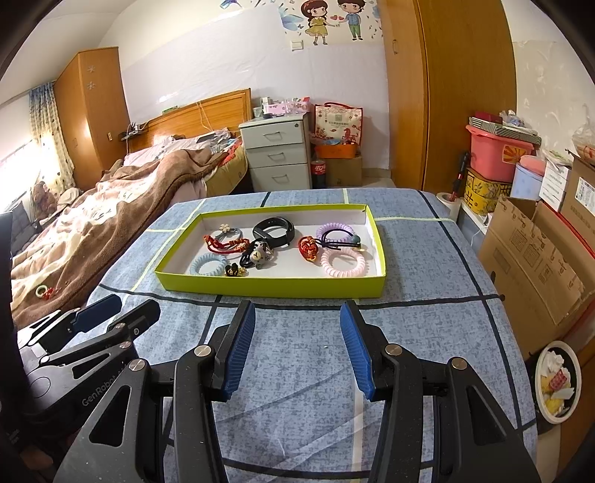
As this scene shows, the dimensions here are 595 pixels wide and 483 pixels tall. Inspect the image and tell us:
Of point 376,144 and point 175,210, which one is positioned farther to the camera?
point 376,144

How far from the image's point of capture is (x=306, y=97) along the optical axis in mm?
1415

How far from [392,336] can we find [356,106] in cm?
175.6

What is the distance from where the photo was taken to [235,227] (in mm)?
372

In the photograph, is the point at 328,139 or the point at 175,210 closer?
the point at 175,210

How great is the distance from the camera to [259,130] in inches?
48.52

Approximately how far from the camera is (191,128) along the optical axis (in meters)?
1.618

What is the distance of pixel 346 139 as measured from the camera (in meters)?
1.479

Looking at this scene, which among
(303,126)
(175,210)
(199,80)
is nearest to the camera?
(175,210)

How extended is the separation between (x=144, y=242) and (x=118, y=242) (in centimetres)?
28.5

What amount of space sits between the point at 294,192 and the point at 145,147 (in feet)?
7.208

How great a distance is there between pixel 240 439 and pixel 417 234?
1.073 feet

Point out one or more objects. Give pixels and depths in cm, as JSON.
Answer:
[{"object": "green tray", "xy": [268, 288], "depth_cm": 23.6}, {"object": "blue patterned cloth", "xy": [428, 327], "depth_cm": 18.7}]

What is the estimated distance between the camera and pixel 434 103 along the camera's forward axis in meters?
0.704

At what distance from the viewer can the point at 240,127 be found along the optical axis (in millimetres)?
1228

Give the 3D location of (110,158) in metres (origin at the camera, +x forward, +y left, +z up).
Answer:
(1.571, 1.835, 0.906)

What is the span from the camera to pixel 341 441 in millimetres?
122

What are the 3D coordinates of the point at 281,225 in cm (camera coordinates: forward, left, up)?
(35.5, 2.3, 3.8)
